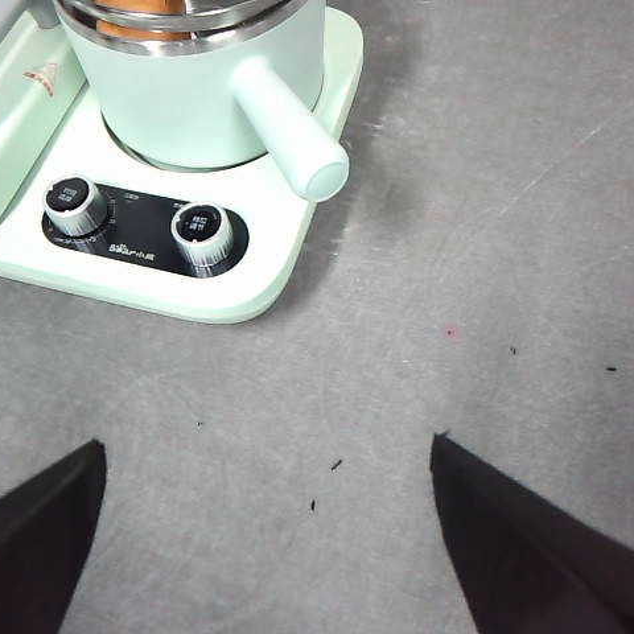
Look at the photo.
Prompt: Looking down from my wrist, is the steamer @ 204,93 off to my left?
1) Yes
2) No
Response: 1

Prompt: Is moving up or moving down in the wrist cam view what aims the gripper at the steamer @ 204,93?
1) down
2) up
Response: 2

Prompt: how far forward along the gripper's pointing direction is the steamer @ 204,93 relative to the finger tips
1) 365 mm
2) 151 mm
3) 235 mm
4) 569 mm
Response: 3

